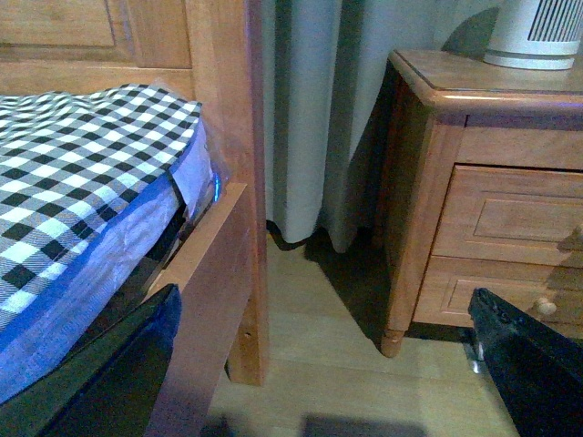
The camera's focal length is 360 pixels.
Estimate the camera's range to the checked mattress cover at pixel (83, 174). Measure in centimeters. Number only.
22.8

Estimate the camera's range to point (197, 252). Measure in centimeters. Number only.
29.6

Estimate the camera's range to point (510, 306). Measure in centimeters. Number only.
8.9

